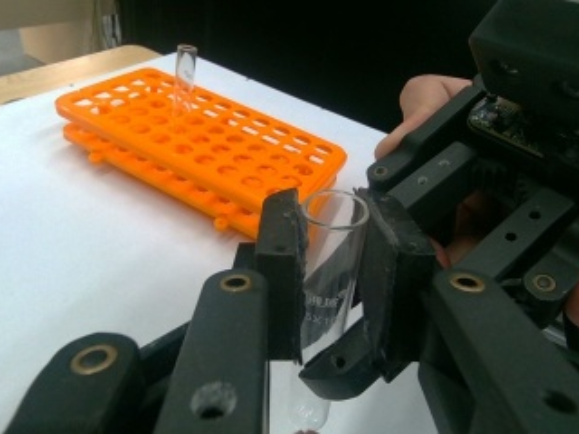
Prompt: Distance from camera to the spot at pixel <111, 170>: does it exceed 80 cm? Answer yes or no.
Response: no

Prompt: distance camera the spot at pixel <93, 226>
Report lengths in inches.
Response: 12.0 in

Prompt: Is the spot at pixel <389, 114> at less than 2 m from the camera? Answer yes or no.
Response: yes

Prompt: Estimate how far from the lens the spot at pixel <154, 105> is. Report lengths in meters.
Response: 0.375 m

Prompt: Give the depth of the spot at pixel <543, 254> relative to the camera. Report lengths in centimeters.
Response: 11.4 cm

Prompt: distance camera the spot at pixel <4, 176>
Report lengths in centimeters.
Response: 32.8 cm

